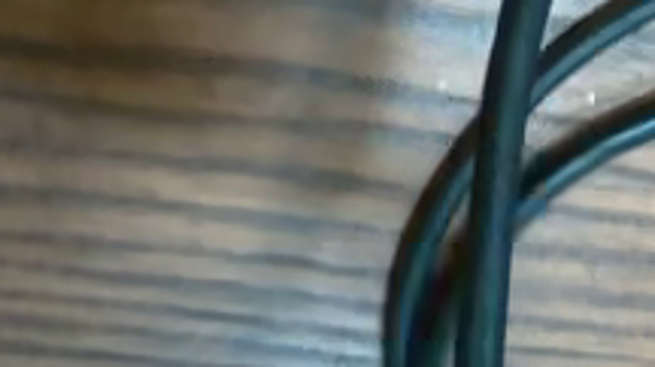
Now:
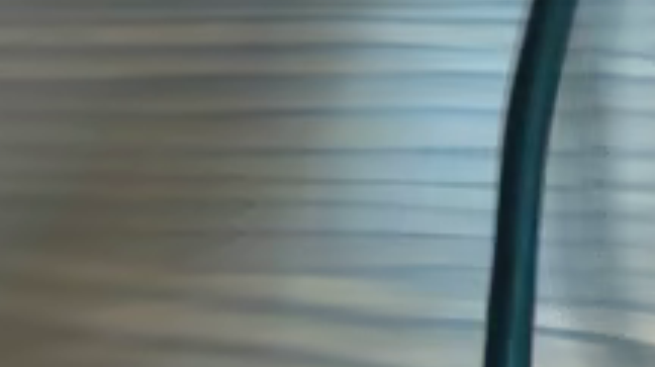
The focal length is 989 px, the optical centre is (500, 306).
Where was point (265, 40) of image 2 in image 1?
out of view
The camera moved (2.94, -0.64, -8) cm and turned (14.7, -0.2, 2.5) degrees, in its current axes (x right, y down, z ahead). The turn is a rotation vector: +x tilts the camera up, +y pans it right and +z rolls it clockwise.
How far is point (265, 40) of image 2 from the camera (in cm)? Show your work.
Match in image 1: out of view, so can't triangulate
Depth ≈ 19.0 cm
